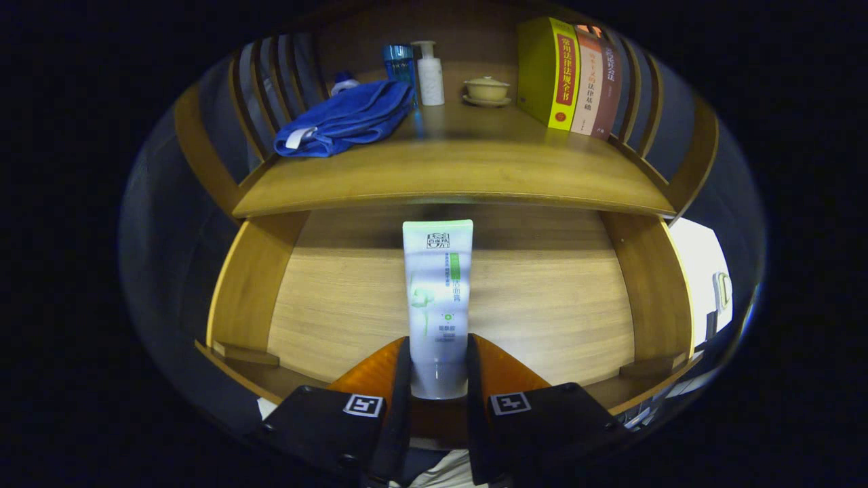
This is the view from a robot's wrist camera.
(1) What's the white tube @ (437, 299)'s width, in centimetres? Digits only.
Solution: 3.3
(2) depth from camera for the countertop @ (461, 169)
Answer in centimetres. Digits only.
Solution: 18.5
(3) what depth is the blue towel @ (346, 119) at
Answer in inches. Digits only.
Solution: 7.8
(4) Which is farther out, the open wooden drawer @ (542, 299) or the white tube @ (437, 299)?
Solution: open wooden drawer
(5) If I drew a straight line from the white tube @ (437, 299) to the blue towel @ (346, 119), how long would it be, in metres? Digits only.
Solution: 0.247
